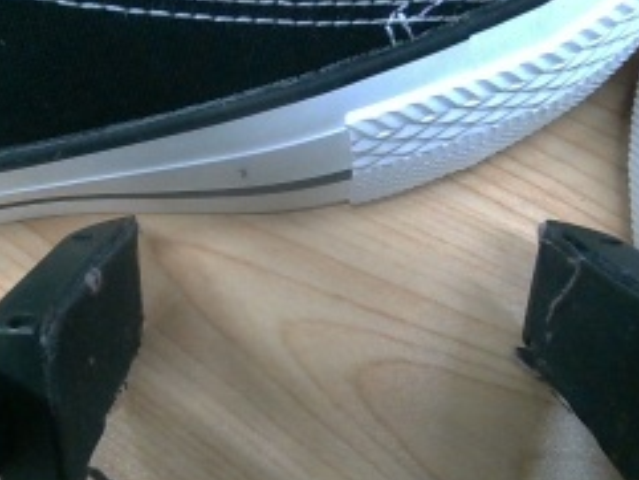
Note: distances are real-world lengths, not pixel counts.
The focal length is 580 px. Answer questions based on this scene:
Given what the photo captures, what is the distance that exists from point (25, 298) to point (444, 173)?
0.079m

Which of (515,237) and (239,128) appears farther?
(515,237)

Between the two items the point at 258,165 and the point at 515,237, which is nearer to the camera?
the point at 258,165

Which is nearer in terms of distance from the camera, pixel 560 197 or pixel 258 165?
pixel 258 165

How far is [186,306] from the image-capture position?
106 mm

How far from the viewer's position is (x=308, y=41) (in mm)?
86

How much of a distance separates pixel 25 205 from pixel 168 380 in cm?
4.2

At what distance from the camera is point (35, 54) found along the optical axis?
0.245ft

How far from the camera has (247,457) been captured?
95 mm

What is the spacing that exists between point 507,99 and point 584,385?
4.6 cm

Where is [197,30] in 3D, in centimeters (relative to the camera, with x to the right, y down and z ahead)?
(-1.7, -3.0, 8.1)

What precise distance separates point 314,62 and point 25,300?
5.3 centimetres

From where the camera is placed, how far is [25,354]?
0.060 metres

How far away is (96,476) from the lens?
91 millimetres

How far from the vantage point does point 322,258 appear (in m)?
0.112

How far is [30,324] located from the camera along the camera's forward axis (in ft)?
0.199

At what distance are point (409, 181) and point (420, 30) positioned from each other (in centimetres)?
3.1

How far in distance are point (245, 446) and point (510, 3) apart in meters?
0.082

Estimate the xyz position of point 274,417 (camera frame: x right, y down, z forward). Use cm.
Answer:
(-0.8, 3.0, 9.8)

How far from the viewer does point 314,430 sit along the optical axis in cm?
9.7

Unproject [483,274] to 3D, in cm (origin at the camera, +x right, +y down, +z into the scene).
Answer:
(3.1, 0.7, 11.3)
